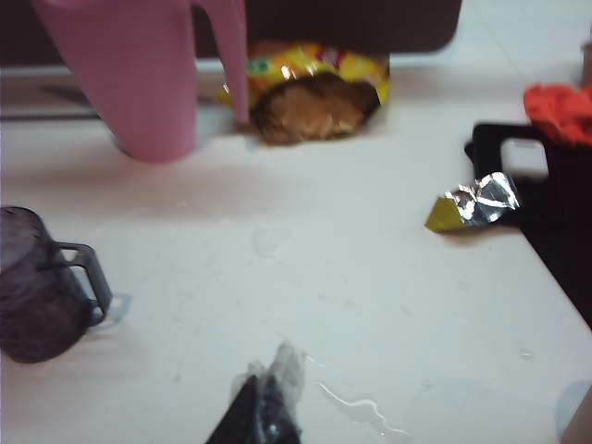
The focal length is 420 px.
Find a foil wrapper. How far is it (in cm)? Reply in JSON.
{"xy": [475, 203], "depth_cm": 40.3}
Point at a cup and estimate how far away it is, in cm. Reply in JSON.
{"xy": [37, 286], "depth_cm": 29.4}
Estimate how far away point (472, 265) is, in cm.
38.3
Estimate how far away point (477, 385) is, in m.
0.304
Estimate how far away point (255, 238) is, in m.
0.419
